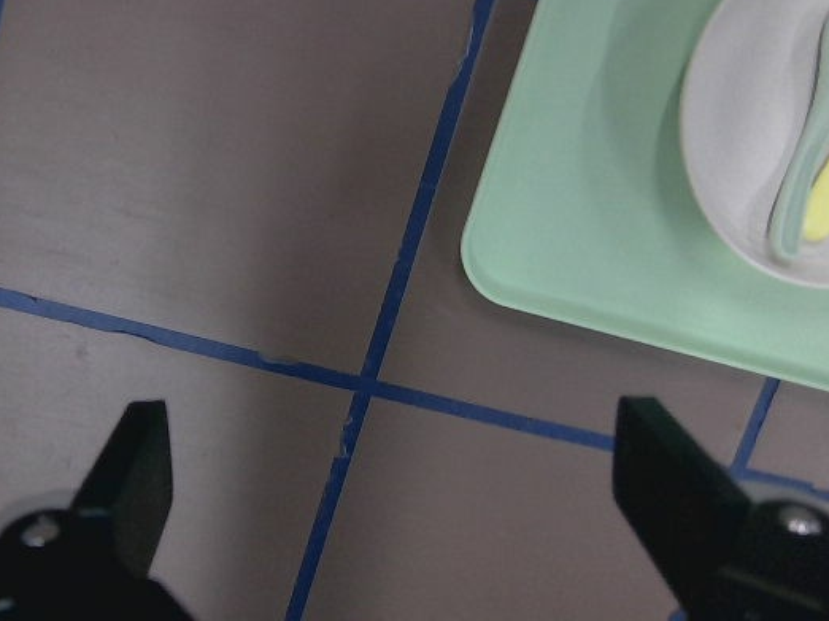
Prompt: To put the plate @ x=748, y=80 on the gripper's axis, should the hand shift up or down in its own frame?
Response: up

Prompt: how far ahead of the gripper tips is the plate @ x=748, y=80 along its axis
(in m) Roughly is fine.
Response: 0.27 m

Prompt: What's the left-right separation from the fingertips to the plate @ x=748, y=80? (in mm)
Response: 206 mm right

